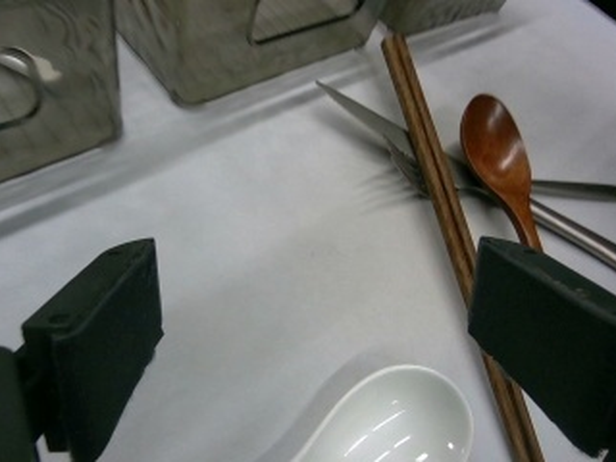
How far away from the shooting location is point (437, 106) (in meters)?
0.28

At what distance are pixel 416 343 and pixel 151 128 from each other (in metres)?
0.16

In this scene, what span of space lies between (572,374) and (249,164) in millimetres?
165

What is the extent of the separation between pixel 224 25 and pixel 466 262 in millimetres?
158

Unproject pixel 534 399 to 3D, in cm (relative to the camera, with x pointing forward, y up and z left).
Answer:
(8.3, -3.3, -4.4)

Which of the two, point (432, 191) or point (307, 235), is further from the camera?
point (432, 191)

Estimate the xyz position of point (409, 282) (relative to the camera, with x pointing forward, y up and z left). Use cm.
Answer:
(20.3, -2.4, -4.8)

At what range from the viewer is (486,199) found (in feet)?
0.81

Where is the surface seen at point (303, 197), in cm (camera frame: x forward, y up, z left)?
(20.9, 1.7, 0.3)

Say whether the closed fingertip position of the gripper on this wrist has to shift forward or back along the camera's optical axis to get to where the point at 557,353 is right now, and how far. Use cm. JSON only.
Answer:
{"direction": "back", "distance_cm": 3.7}

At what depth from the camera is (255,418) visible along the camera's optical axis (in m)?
0.15

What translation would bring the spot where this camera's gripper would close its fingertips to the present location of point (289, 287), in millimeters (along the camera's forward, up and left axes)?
(68, -17, 11)

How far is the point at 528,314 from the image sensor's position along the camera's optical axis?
0.08m

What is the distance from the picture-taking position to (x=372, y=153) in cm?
24.0

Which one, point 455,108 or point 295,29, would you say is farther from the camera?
point 455,108

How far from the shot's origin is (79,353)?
0.199 ft

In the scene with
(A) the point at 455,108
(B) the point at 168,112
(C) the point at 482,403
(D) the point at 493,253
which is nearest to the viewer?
(D) the point at 493,253

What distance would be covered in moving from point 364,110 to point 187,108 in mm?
96

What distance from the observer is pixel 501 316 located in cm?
8.9

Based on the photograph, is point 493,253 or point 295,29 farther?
point 295,29

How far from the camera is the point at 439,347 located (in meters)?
0.19

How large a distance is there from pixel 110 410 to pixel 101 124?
0.465 ft

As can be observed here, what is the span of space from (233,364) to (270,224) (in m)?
0.07

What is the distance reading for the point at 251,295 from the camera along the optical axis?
17.5cm

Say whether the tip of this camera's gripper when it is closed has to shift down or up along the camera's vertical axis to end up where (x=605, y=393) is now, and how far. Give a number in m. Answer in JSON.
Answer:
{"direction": "down", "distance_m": 0.018}

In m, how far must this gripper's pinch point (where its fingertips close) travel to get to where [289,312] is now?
0.07

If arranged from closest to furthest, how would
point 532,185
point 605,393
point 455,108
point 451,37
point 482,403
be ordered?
point 605,393, point 482,403, point 532,185, point 455,108, point 451,37
